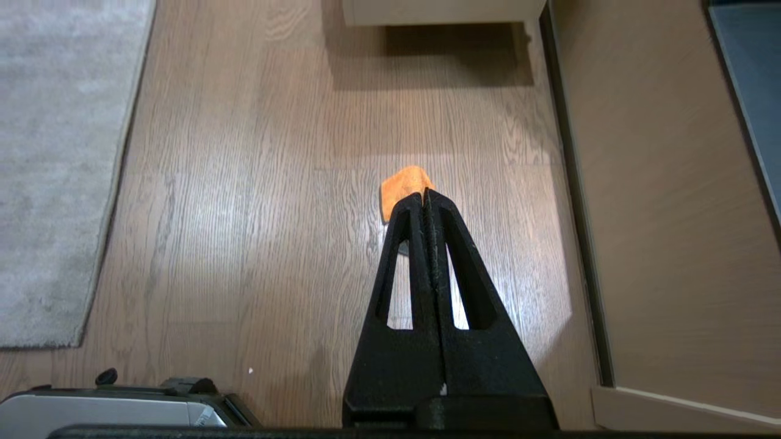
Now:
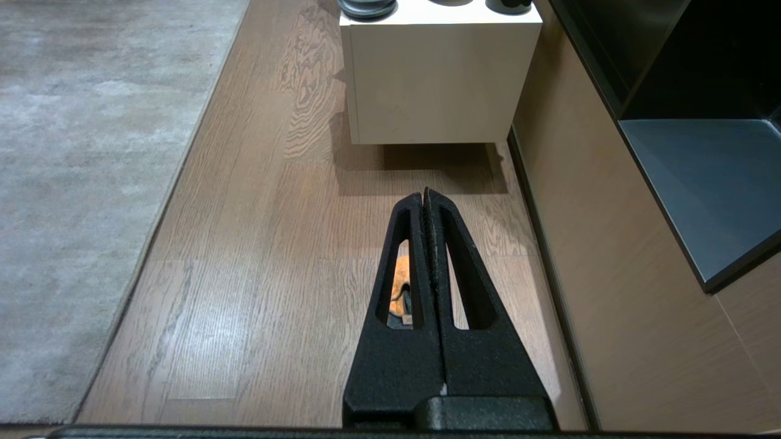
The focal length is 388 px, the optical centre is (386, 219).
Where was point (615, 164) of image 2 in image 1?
[690, 69]
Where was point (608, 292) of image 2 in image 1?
[645, 226]
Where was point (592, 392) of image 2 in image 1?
[606, 320]
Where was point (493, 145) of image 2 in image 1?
[520, 24]
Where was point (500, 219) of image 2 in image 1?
[522, 119]
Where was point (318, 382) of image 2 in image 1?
[320, 305]
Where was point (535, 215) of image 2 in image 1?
[564, 116]
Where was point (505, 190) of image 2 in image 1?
[531, 82]
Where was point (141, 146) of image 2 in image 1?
[91, 28]
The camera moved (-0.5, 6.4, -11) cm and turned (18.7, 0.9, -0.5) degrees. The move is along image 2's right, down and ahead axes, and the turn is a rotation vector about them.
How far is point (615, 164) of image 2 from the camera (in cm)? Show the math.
In image 1: (690, 69)
Lens distortion: too large to triangulate
Depth ~ 59.5 cm
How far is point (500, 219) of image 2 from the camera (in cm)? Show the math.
In image 1: (522, 119)
Lens distortion: small
Corrected for the turn = (522, 119) rotated by (-18.7, -0.9, 0.5) degrees = (512, 249)
Shift in y = 249 - 219 = 30 px
Pixels from centre = 249 - 219 = 30 px
Depth = (focal length * move down - pixels from centre * move ahead) / shift = (388 * 6.4 - 30 * (-11)) / 30 = (2483.2 - (-330)) / 30 = 2813.2 / 30 = 93.8 cm
